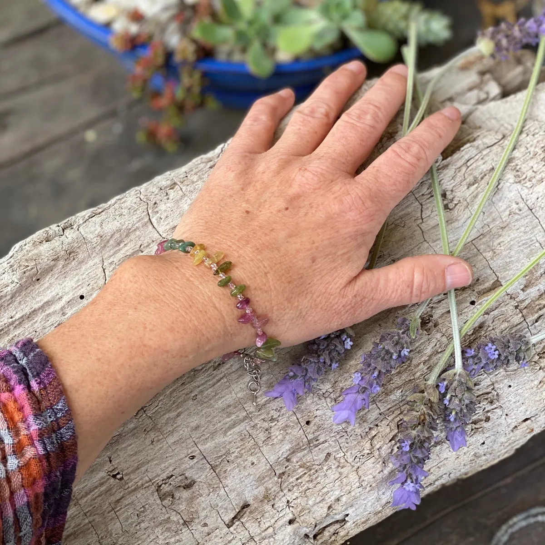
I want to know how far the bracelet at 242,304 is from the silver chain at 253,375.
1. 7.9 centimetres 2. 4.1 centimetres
2.
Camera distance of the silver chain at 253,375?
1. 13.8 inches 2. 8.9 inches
1.
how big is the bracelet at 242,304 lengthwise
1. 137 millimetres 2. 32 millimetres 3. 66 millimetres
3.
